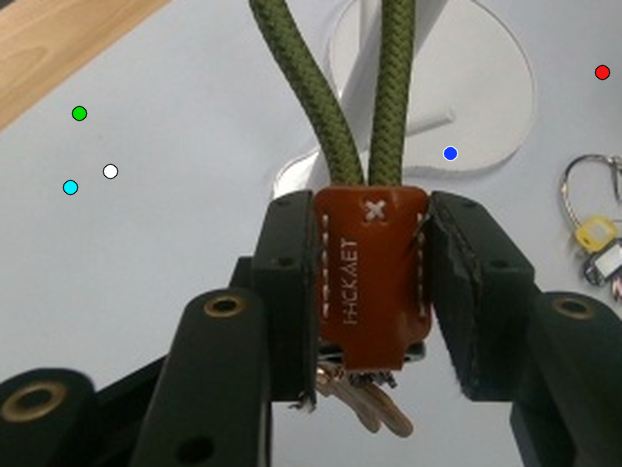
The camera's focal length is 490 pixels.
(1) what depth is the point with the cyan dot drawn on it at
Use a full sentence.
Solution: The camera's distance to the point with the cyan dot drawn on it comes out to 30.6 centimetres.
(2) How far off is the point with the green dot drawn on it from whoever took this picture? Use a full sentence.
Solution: The camera is separated from the point with the green dot drawn on it by 32.2 centimetres.
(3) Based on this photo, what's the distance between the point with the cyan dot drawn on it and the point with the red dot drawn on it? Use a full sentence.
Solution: From the point with the cyan dot drawn on it to the point with the red dot drawn on it it is 43.5 centimetres.
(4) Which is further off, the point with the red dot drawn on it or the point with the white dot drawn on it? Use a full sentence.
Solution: Of the two, the point with the red dot drawn on it and the point with the white dot drawn on it, the farther is the point with the red dot drawn on it.
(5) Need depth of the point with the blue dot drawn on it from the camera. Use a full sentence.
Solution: As far as I can tell, the point with the blue dot drawn on it is 34.8 centimetres from the camera.
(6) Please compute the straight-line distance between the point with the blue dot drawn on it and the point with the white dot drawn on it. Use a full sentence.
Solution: The point with the blue dot drawn on it and the point with the white dot drawn on it sit about 22.9 centimetres from each other.
